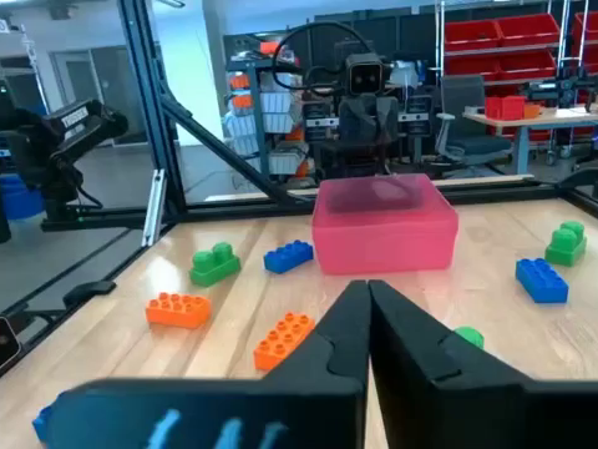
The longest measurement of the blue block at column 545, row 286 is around 6.2cm.
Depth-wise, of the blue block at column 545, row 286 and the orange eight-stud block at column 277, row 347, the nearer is the orange eight-stud block.
